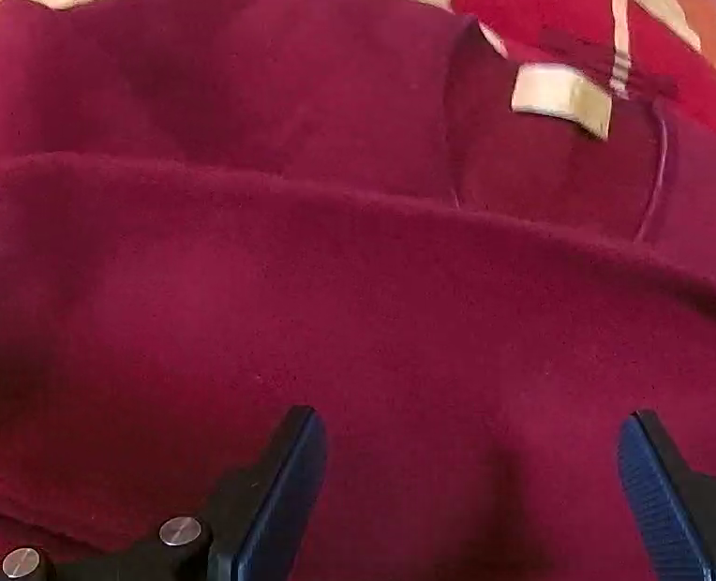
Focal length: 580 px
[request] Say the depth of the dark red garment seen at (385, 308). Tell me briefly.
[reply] 6.2 in from the camera.
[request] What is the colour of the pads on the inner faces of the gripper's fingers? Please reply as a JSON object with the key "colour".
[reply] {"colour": "blue"}
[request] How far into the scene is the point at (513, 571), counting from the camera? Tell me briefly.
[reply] 5.9 in from the camera.
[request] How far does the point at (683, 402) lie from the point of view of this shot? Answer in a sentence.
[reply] It's about 6.8 in away.
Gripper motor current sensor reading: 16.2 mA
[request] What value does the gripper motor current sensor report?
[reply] 16.2 mA
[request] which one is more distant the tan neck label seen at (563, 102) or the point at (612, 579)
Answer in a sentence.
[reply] The tan neck label seen at (563, 102), it's more distant.
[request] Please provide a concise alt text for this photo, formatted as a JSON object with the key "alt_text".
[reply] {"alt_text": "A robotic gripper positioned over a folded maroon garment with a pale label at its neckline"}
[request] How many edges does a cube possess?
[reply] A cube possesses twelve edges.
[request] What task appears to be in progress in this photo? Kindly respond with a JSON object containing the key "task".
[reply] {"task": "folding or handling a garment"}
